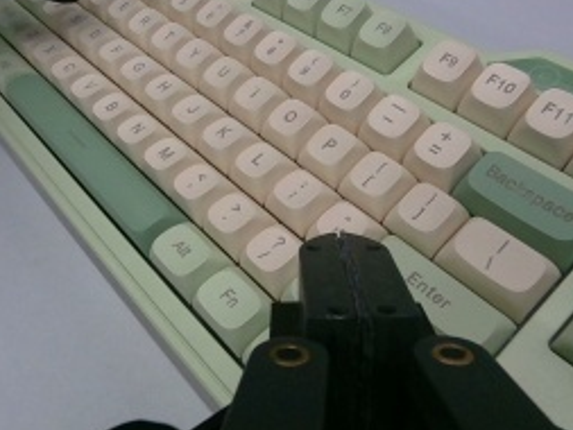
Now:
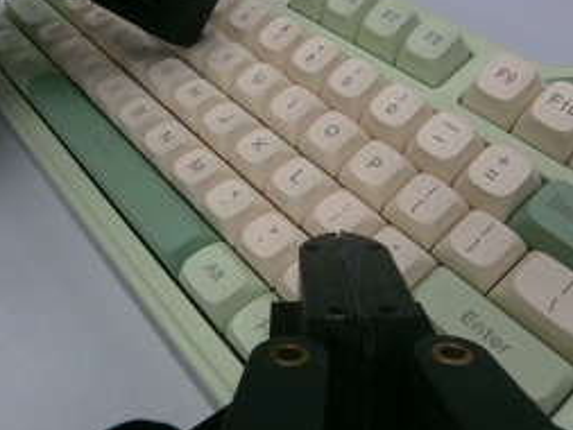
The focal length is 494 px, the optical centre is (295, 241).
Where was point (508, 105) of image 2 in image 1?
[451, 86]
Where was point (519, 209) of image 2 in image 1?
[461, 180]
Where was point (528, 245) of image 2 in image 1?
[469, 212]
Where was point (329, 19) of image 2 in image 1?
[288, 14]
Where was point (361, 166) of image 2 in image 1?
[317, 147]
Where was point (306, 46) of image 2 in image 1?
[267, 40]
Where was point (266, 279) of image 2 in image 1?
[229, 253]
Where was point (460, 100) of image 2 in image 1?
[410, 85]
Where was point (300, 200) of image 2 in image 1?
[260, 180]
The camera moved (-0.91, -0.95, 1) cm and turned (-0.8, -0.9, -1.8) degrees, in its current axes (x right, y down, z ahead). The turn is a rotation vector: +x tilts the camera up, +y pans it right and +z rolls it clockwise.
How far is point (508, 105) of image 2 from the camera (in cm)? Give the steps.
Match in image 1: (451, 86)
Lens distortion: small
Without the rotation = (451, 86) rotated by (0.8, 0.9, 1.8) degrees = (465, 83)
Disparity in x = 465 − 508 = -43 px
Pixels from centre = 465 − 295 = 170 px
Depth = (focal length × move right − pixels from centre × move ahead) ÷ disparity = (494 × (-0.91) − 170 × 1) ÷ (-43) = (-449.54 − 170) ÷ (-43) = -619.54 ÷ (-43) = 14.4 cm
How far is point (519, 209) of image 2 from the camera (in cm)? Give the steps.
Match in image 1: (461, 180)
Lens distortion: small
Without the rotation = (461, 180) rotated by (0.8, 0.9, 1.8) degrees = (472, 178)
Disparity in x = 472 − 519 = -47 px
Pixels from centre = 472 − 295 = 177 px
Depth = (focal length × move right − pixels from centre × move ahead) ÷ disparity = (494 × (-0.91) − 177 × 1) ÷ (-47) = (-449.54 − 177) ÷ (-47) = -626.54 ÷ (-47) = 13.3 cm
